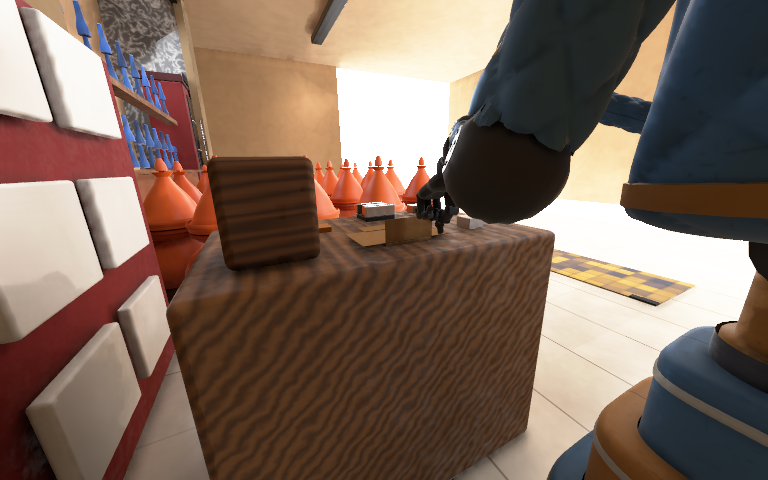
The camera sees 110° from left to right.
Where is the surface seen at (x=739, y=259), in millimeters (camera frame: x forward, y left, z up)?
(2642, -3493, -192)

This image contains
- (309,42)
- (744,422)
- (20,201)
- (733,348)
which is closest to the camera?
(744,422)

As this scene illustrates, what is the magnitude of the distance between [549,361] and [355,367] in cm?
122.8

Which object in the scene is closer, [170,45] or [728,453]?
[728,453]

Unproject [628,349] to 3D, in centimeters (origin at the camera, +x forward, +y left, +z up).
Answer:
(142.4, -129.5, -58.0)

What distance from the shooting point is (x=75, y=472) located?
620 millimetres

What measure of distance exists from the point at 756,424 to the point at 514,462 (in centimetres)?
85.6

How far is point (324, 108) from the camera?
846.8 cm

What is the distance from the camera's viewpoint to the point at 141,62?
474.7cm

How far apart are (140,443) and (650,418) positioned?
1.497 m

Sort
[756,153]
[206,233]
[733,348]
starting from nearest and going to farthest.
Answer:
[756,153] → [733,348] → [206,233]

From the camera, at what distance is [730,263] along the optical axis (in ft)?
8.359

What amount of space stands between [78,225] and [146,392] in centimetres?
75.8

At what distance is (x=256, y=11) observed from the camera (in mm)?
5348

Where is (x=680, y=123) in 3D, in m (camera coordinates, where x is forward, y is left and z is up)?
(0.210, -0.231, 0.091)

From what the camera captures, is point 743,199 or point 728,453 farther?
point 728,453

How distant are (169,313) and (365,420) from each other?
473 mm

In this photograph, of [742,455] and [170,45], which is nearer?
[742,455]

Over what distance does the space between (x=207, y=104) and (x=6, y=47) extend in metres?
8.258

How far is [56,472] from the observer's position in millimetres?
604

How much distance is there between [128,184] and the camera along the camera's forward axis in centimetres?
110.1

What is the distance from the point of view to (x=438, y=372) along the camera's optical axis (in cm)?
70.3

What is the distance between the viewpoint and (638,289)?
204.3cm
